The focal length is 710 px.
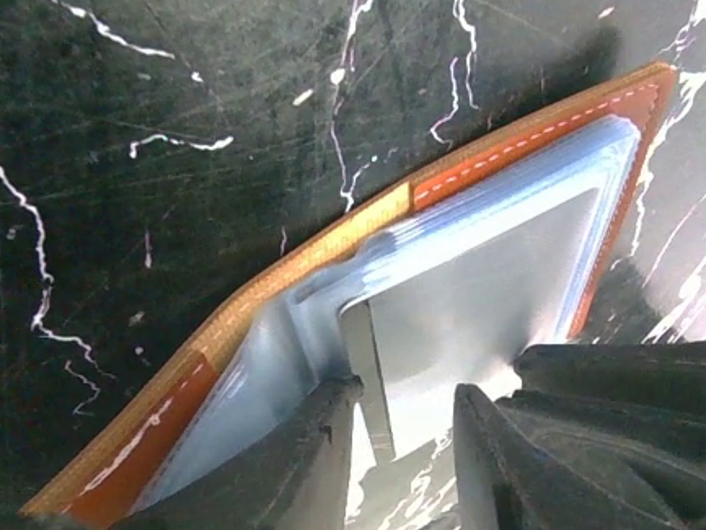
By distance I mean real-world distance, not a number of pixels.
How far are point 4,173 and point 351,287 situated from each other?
0.06 m

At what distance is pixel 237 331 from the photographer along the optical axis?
0.12m

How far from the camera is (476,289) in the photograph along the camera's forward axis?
141mm

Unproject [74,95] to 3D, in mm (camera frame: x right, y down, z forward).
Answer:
(-28, -17, 75)

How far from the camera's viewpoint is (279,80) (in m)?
0.09

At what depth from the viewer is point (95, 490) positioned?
113mm

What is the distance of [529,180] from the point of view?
12.4cm

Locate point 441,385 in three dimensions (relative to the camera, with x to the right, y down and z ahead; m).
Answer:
(0.022, 0.030, 0.171)

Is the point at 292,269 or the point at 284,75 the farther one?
the point at 292,269

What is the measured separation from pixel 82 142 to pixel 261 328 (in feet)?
0.15

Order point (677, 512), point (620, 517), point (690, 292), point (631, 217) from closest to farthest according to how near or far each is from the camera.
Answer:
1. point (620, 517)
2. point (677, 512)
3. point (631, 217)
4. point (690, 292)

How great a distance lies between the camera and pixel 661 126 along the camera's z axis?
6.42 inches

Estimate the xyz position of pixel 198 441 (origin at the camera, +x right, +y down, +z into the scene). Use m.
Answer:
(-0.027, 0.031, 0.123)

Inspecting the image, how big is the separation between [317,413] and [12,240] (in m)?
0.06

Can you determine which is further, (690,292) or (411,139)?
(690,292)

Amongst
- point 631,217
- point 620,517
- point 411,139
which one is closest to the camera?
point 620,517

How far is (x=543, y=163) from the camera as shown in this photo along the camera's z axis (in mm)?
125

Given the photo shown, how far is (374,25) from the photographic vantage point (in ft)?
0.30

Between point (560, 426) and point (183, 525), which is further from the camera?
point (560, 426)

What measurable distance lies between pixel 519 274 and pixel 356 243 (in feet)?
0.14

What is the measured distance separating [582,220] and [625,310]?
0.13m

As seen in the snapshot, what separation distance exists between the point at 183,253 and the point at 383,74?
3.7cm

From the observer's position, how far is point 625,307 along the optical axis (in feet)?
0.84
